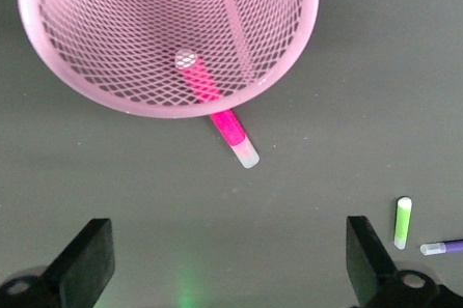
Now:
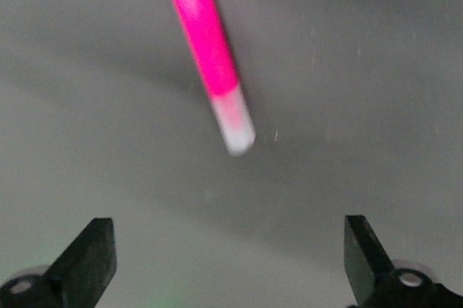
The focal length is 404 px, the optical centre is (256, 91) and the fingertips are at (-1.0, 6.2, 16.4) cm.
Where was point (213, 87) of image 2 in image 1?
[233, 144]
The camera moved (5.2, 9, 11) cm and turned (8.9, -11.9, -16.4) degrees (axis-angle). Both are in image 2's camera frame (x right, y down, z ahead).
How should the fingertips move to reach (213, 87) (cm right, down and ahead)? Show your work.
Same point in image 1: (233, 144)
Lens distortion: small
With the camera's turn undone = (233, 144) rotated by (-8.9, 11.9, 16.4) degrees = (293, 213)
Shift in y = 213 - 87 = 126 px
Pixels from centre = 213 - 91 = 122 px
Depth = (focal length * move down - pixels from centre * move ahead) / shift = (404 * 9 - 122 * 11) / 126 = (3636 - 1342) / 126 = 2294 / 126 = 18.2 cm
Right of the camera = (x - centre x) * depth / focal length = (213 - 256) * 18.2 / 404 = -1.9 cm
Down from the camera = (y - centre y) * depth / focal length = (87 - 91) * 18.2 / 404 = -0.2 cm
From the fingertips = (right, down, depth) - fingertips = (-1.9, -0.2, 18.2) - (-1.0, 6.2, 16.4) = (-0.9, -6.4, 1.8) cm
Between the fingers? no
